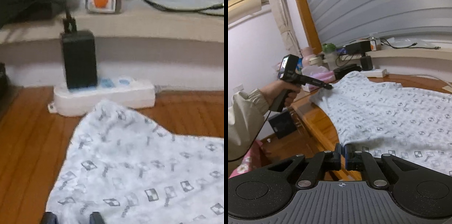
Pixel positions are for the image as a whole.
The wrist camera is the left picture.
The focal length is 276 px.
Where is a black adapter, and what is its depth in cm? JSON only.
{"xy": [79, 59], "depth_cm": 30.7}
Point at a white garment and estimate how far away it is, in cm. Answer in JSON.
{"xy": [212, 180], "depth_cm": 18.3}
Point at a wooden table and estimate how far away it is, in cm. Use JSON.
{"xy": [0, 158], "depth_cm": 27.6}
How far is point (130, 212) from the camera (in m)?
0.165
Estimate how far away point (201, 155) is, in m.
0.221
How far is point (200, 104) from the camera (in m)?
0.340
